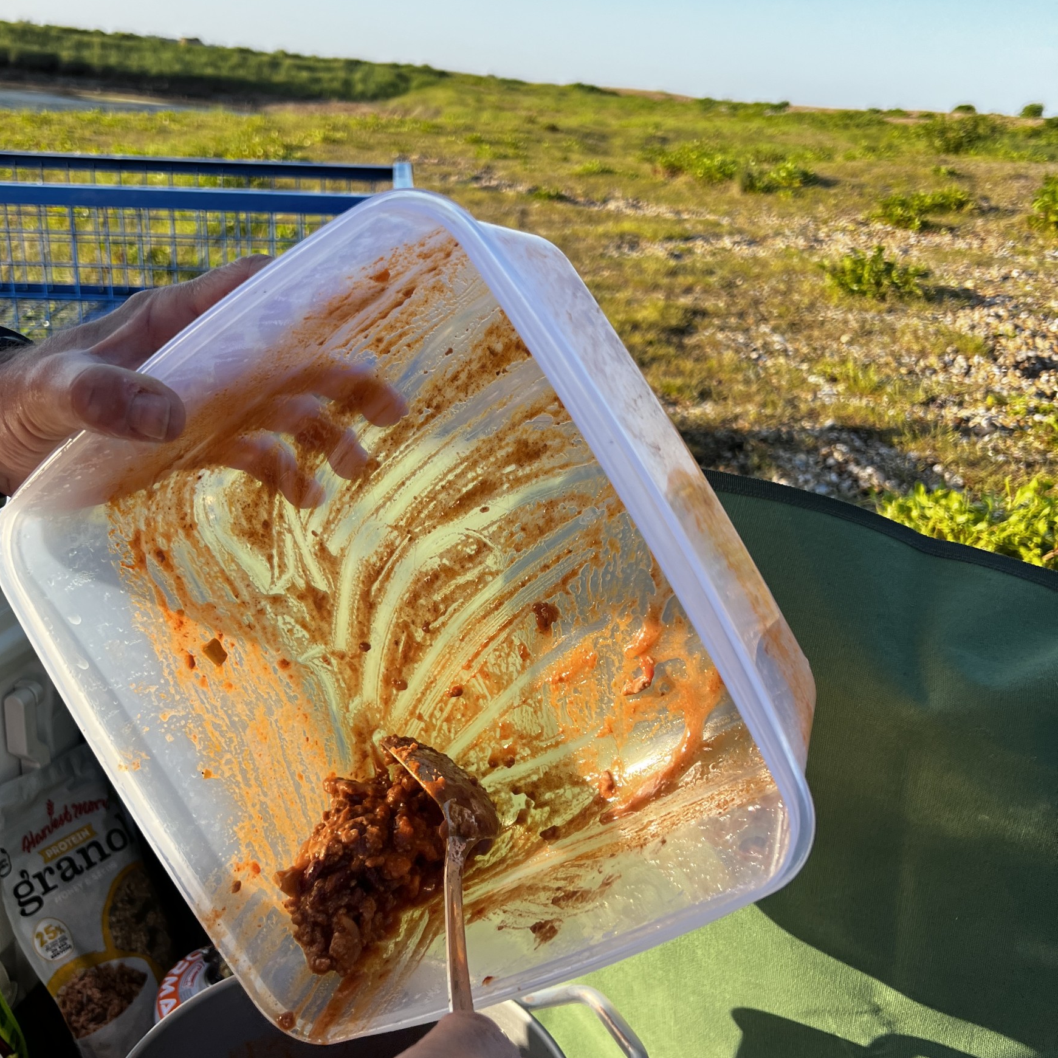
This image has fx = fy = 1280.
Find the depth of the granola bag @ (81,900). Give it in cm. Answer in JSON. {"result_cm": 75.9}
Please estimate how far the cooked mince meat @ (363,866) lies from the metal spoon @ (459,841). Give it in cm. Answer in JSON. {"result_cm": 3.8}
